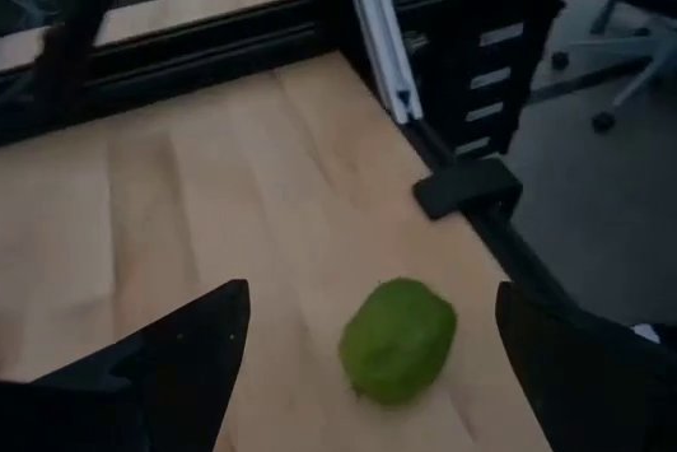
Q1. Relative to the hand, does the green fruit @ 397,340 fall on the left or right?
A1. Right

Q2. Still short of the green fruit @ 397,340 after the jaws advance 2.6 in straight ahead?
A2. Nope

